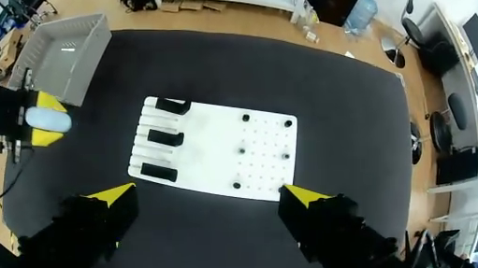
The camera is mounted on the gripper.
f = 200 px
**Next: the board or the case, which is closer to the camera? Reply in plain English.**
Looks like the case.

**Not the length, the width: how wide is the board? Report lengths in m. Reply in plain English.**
roughly 0.158 m

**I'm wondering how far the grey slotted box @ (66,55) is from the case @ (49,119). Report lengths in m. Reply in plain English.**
Somewhere around 0.456 m.

